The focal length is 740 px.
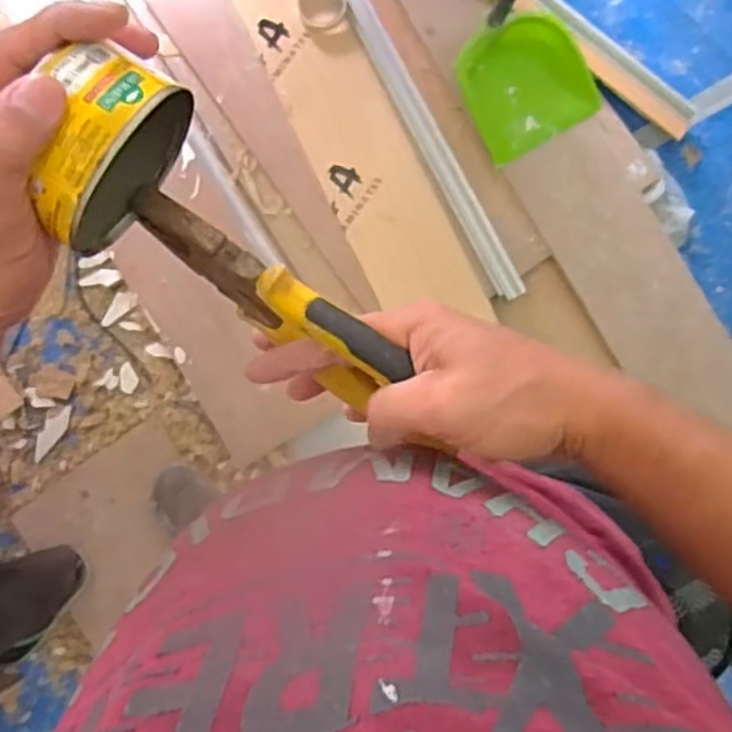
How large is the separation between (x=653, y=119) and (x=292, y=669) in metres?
1.311

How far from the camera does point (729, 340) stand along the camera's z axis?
1.304m

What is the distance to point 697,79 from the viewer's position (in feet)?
4.381

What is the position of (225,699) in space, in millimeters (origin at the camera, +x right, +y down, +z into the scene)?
(-45, 106, 246)

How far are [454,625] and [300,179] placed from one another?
43.01 inches

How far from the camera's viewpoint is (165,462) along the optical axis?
1.305m

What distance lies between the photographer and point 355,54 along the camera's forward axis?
128.5 cm

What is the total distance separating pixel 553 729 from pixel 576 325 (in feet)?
3.599

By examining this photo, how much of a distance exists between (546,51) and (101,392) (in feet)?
3.186

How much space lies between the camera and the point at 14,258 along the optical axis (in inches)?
11.48

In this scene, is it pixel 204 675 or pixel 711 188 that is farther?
pixel 711 188

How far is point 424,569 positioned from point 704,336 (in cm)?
119.9

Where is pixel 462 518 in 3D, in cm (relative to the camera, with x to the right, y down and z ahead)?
(4.0, 6.3, 31.4)

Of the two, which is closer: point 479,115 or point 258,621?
point 258,621

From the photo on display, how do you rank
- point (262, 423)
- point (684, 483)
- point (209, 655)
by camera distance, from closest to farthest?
point (209, 655)
point (684, 483)
point (262, 423)

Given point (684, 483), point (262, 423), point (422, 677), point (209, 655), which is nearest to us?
point (422, 677)

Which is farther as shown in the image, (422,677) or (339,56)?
(339,56)

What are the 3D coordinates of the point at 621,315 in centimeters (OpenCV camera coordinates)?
(46.5, -9.3, 133.4)

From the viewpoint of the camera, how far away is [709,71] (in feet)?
4.376

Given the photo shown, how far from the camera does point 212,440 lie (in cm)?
132.7

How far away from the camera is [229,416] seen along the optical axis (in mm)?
1266

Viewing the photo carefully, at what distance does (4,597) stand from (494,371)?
1.007m

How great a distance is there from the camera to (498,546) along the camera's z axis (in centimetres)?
30.2
